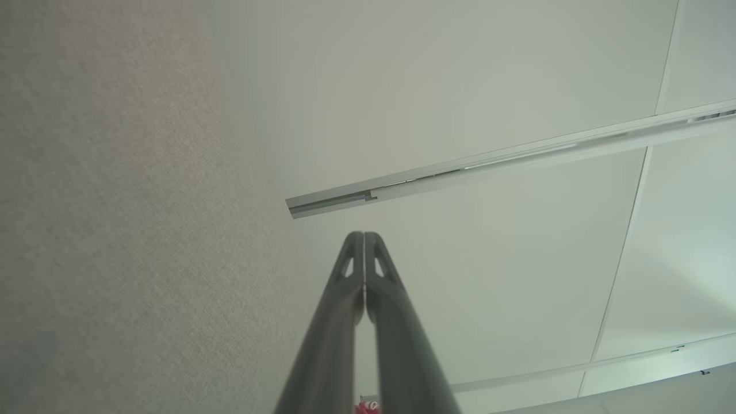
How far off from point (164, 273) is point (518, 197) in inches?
30.94

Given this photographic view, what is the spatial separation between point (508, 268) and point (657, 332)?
72.5 cm

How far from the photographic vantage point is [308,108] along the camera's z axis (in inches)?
25.05

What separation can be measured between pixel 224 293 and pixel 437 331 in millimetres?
911

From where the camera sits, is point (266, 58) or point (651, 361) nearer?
point (266, 58)

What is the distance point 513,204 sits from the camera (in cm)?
75.7

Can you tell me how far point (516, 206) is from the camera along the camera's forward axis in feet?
2.491

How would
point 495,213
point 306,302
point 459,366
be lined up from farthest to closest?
point 459,366, point 495,213, point 306,302

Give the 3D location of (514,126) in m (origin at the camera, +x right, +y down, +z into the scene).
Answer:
(0.344, -0.221, 0.658)

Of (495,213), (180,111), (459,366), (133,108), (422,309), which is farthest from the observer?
(459,366)

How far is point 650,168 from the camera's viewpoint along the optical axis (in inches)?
27.65

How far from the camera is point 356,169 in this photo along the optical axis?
2.322 feet

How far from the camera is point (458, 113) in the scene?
2.111 ft

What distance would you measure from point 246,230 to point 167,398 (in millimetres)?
156

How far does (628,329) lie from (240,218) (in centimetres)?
134.3

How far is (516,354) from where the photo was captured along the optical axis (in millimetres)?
1051

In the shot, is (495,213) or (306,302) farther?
(495,213)

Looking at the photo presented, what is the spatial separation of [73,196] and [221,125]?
0.174 meters

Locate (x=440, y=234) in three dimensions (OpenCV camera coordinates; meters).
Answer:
(0.204, 0.044, 0.803)

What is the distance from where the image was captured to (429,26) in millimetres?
567

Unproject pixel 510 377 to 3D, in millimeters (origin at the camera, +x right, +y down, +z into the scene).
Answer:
(574, 640, 1117)

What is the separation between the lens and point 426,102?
0.636 metres

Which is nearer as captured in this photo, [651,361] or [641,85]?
[641,85]
